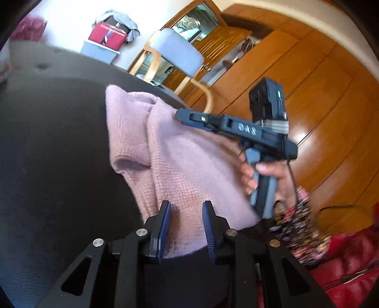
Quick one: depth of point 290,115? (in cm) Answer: 100.2 cm.
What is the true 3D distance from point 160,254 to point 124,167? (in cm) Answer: 8.7 cm.
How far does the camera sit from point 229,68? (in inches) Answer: 54.8 in.
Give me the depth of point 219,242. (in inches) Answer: 2.8 in.
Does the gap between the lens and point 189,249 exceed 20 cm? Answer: Nope.
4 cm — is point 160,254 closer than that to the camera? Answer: Nope.
